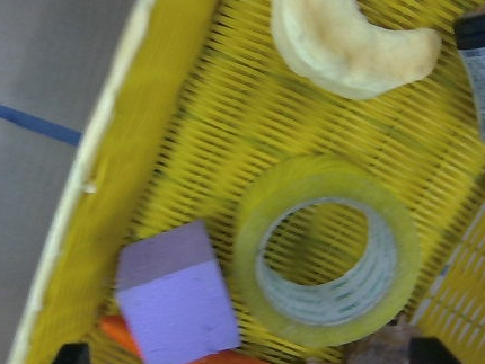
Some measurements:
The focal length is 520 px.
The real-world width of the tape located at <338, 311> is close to 11.1 centimeters.
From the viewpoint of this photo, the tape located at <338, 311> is 32.9 centimeters away.
